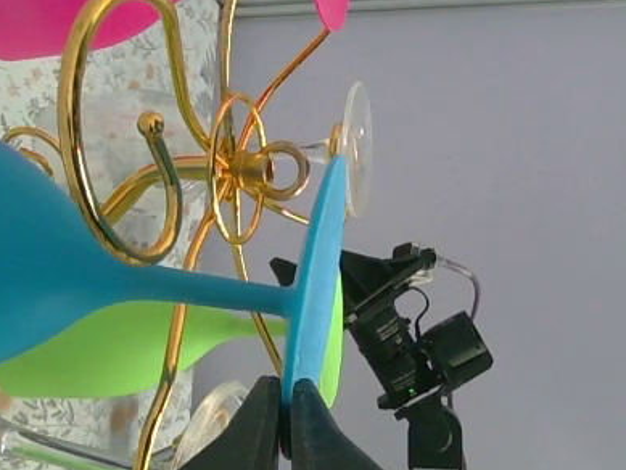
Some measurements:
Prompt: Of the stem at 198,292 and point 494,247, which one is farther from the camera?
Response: point 494,247

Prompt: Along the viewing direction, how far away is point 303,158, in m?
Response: 0.240 meters

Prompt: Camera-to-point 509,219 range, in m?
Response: 0.983 meters

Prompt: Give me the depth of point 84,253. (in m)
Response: 0.151 meters

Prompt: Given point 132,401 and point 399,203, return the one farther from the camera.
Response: point 399,203

